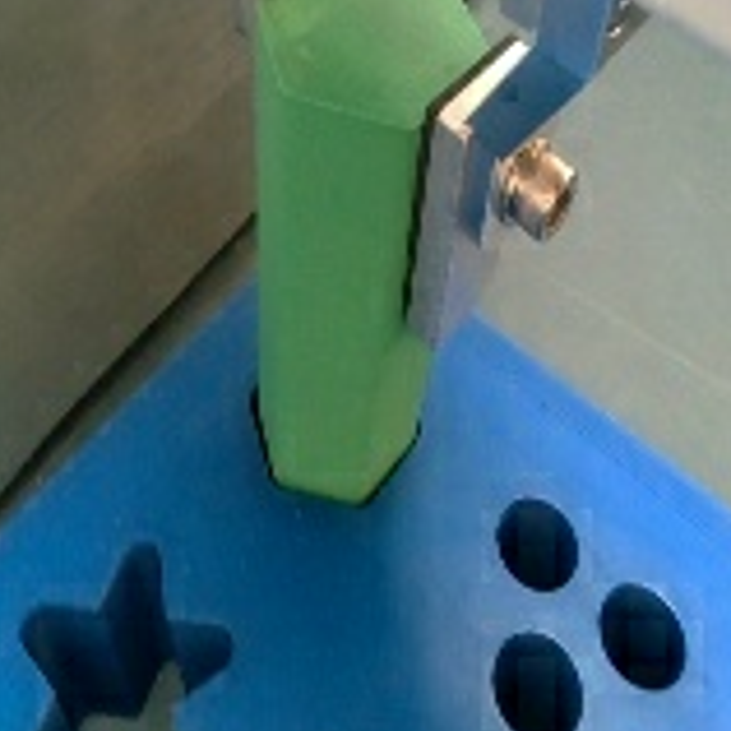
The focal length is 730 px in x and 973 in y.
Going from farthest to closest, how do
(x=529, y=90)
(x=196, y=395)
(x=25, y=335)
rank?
(x=25, y=335), (x=196, y=395), (x=529, y=90)

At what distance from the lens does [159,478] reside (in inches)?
6.77

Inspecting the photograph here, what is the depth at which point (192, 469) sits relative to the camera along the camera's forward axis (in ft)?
0.570

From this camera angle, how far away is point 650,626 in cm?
16.8

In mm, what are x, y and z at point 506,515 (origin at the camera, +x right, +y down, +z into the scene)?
(33, 27, 175)

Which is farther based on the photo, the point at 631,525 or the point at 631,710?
the point at 631,525

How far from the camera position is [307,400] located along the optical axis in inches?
6.07

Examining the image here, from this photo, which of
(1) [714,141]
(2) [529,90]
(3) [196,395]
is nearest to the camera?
(2) [529,90]

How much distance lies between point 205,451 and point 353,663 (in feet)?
0.177

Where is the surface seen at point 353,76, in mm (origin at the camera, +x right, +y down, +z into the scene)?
(-2, -34, 113)

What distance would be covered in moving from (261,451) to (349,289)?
56 mm

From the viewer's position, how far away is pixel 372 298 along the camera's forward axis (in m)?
0.135

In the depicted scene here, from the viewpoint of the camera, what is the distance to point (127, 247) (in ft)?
0.854

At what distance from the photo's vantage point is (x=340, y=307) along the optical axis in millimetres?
137

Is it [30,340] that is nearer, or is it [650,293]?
[30,340]

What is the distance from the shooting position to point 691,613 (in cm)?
16.3

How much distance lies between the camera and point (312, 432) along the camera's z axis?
0.159 meters

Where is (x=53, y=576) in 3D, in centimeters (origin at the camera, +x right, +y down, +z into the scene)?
(-7.0, 3.5, 15.7)

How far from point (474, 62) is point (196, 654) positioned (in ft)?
0.357

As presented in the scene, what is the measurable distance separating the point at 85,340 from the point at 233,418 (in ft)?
0.307

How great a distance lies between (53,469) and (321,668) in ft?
0.406

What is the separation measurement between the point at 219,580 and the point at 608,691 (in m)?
0.084

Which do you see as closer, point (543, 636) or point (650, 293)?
point (543, 636)
